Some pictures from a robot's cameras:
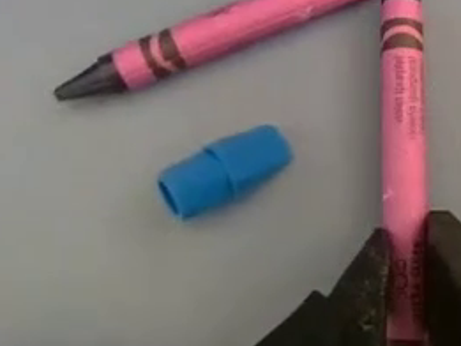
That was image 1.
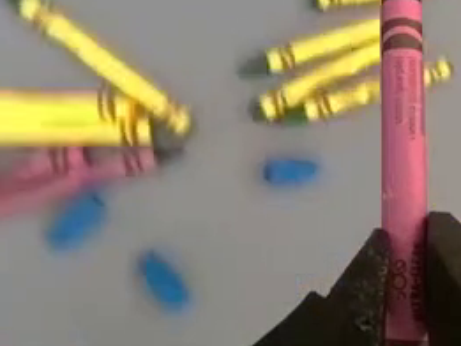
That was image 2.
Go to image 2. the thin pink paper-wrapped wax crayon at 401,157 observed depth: 10 cm
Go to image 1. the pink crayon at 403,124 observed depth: 10 cm
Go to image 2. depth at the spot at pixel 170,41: 24 cm
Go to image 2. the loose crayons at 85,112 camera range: 23 cm
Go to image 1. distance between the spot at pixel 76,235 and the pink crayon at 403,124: 6 cm
